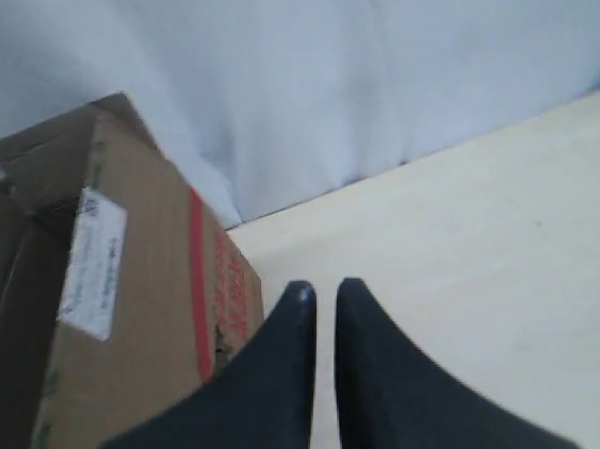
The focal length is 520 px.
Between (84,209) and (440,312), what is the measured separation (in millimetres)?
305

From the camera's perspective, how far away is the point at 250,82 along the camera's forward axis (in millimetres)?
495

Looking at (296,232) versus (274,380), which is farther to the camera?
(296,232)

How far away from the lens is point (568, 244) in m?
0.46

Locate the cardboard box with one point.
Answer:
(127, 314)

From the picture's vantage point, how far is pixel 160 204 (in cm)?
37.7

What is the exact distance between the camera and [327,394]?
45.3 centimetres

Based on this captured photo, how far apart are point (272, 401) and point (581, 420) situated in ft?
1.25

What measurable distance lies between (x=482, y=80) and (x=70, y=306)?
0.44 m

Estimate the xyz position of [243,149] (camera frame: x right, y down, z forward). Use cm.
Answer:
(-6.0, -7.9, 55.1)

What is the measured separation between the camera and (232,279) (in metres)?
0.47

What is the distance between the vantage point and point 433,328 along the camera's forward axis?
1.499 feet

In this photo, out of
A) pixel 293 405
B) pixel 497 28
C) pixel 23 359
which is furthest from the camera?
pixel 497 28

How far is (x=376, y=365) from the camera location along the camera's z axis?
0.08 meters

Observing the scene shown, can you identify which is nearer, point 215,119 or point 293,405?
point 293,405

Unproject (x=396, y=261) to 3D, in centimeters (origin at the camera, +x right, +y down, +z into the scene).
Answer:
(9.5, 3.6, 51.4)

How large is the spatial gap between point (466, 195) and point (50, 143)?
1.260 ft

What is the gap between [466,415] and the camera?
2.55 inches
